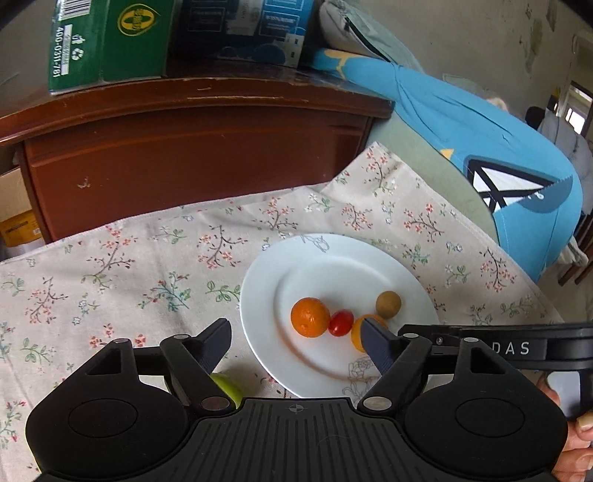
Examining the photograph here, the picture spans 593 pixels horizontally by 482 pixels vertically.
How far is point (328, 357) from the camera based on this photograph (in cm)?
22.3

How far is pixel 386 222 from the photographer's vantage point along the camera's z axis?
0.39 metres

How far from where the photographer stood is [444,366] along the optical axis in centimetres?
7.9

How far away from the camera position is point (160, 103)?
19.8 cm

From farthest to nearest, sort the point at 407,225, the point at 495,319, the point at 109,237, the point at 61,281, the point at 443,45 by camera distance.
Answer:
the point at 443,45 > the point at 407,225 > the point at 495,319 > the point at 109,237 > the point at 61,281

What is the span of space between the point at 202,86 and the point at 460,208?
322mm

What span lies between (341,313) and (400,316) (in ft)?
0.26

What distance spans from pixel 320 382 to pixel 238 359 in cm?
6.8

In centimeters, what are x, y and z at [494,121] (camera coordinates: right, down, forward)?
(22.7, -15.5, 23.0)

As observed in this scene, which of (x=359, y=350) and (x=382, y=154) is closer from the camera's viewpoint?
(x=359, y=350)

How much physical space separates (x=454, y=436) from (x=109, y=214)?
33.6 centimetres

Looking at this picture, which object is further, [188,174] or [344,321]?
[188,174]

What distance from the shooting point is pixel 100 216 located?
0.822 ft

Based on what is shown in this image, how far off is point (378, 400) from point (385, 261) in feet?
0.89

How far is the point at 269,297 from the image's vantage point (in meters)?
0.25

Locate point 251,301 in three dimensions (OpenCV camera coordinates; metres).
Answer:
(-0.040, 0.040, 0.238)

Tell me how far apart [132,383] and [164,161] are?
0.26 m

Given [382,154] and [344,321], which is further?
[382,154]

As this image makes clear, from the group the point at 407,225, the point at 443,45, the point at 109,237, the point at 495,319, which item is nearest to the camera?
the point at 109,237

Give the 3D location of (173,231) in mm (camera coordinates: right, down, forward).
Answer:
(-135, -27, 282)

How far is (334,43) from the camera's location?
0.41 metres

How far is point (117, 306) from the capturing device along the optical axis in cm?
21.1

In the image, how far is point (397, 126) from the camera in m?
0.35
